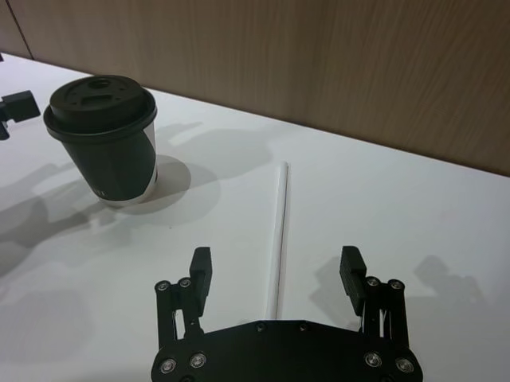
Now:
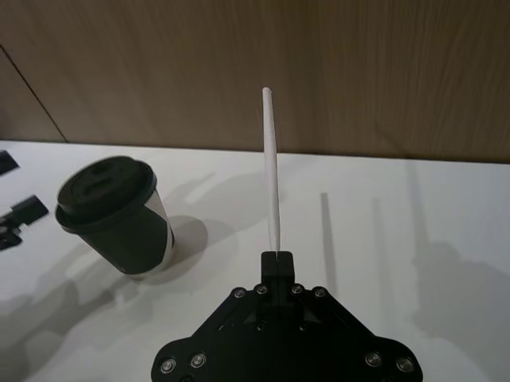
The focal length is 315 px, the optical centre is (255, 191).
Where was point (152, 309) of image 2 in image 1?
[128, 237]
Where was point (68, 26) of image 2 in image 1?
out of view
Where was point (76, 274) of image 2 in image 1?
[46, 193]
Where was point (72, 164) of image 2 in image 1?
hidden
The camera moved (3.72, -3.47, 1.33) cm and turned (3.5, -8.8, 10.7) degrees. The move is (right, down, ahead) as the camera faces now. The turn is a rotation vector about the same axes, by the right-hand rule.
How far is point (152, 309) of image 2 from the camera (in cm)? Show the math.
In image 1: (128, 237)
Lens distortion: small
Without the rotation = (128, 237) rotated by (-3.5, 8.8, -10.7) degrees = (192, 272)
Shift in x = 192 - 152 = 40 px
Pixels from centre = 192 - 255 = -63 px
Depth = (focal length * move right - pixels from centre * move ahead) / shift = (315 * 3.72 - (-63) * 1.33) / 40 = (1171.8 - (-83.79)) / 40 = 1255.59 / 40 = 31.4 cm
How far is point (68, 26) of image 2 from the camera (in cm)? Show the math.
In image 1: out of view, so can't triangulate
Depth by eye ≈ 43.3 cm
